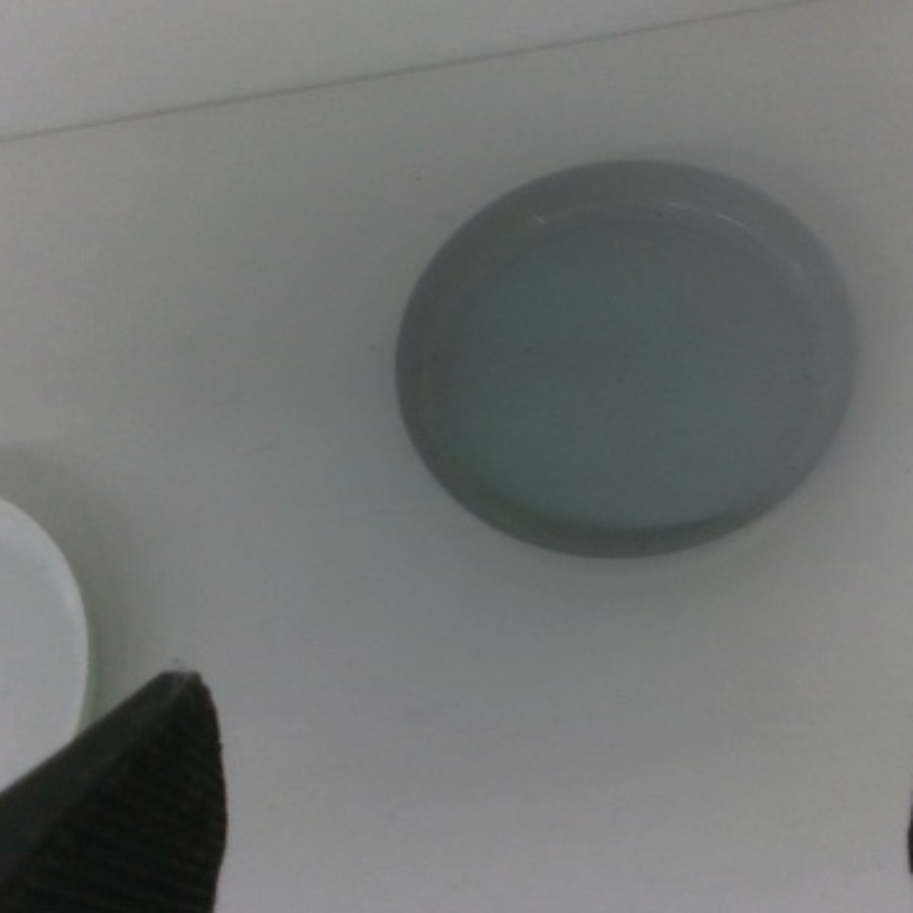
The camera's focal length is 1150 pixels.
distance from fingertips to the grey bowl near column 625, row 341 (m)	0.385
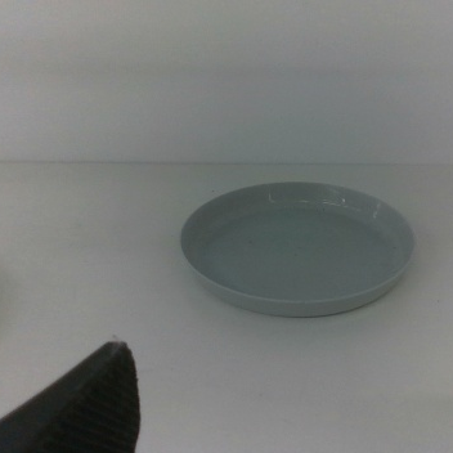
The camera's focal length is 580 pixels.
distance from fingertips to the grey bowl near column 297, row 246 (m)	0.366
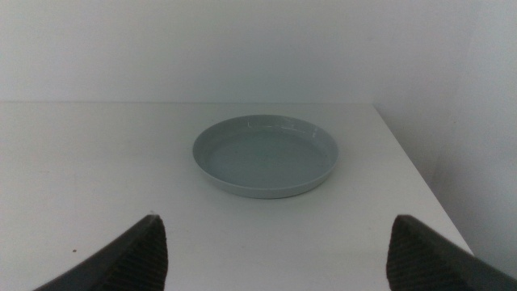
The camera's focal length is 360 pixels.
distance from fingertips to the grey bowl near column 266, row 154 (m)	0.367
